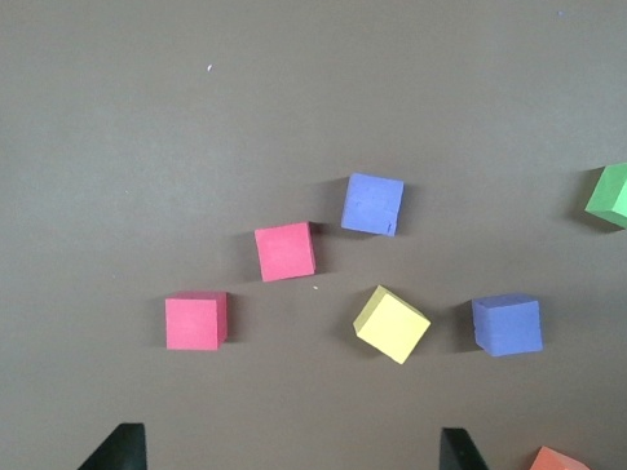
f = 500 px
Input: depth of the surface at (263, 310)
Output: 0.630 meters.
Input: Please tell me the depth of the surface at (499, 211) as seen from the camera.
Output: 0.617 meters.
Input: If I'm looking through this camera, how far away is the surface at (625, 315)?
Output: 0.621 meters.
Input: Tell me how far it is between the surface at (559, 267) and the surface at (263, 310).
Output: 0.376 meters.
Input: Tell me the distance from the camera to the surface at (497, 72).
Output: 0.609 meters.
Input: What distance separates the surface at (552, 382) from the camera?
Output: 0.627 meters.
Input: distance camera the surface at (259, 124)
Output: 0.619 meters.
Input: How far does the camera sit from the surface at (559, 267)?
Output: 0.620 meters.
